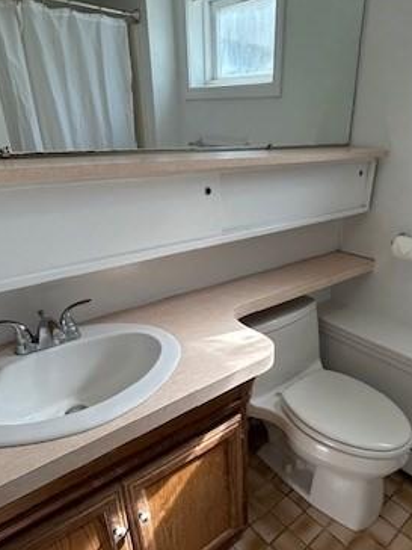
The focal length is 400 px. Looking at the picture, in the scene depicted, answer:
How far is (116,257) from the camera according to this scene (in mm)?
1050

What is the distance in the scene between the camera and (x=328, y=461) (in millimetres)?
1223

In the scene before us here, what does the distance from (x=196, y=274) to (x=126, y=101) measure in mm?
566

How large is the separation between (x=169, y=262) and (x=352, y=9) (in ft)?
3.90

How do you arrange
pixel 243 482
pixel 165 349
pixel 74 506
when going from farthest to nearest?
1. pixel 243 482
2. pixel 165 349
3. pixel 74 506

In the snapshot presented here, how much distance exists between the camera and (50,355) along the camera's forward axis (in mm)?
1070

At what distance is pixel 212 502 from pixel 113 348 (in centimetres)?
55

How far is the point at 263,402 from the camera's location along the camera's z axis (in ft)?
4.66

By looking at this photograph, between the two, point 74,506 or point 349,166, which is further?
point 349,166

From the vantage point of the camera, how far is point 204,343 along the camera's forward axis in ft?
3.50

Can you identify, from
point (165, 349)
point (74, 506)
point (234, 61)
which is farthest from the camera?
point (234, 61)

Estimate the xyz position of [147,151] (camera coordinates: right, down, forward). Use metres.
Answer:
(-0.16, -0.34, 1.21)

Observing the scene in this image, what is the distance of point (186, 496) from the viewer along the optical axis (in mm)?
1056

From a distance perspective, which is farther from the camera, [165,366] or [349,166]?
[349,166]

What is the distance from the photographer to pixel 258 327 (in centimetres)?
141

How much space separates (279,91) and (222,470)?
1.35 m

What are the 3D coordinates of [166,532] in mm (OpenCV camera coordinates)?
(-102, 706, 1052)

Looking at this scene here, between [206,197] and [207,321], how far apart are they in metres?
0.36

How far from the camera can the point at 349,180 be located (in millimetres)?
1531

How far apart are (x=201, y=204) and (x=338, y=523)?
4.09 ft

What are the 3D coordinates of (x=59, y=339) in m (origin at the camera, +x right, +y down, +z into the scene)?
(-0.37, 0.17, 1.09)

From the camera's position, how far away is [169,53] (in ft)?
4.12

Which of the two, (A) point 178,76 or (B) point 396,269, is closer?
(A) point 178,76
